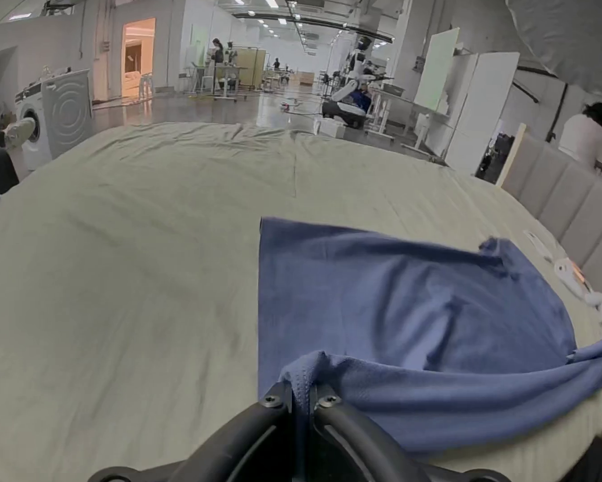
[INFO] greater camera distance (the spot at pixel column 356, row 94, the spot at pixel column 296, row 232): The spot at pixel column 356, row 94.
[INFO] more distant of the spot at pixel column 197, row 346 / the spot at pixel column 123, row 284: The spot at pixel column 123, row 284.
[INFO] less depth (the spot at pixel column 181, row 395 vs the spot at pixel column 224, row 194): The spot at pixel column 181, row 395.
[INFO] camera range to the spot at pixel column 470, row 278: 374 millimetres.
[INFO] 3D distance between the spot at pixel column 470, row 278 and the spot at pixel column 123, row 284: 518 millimetres.
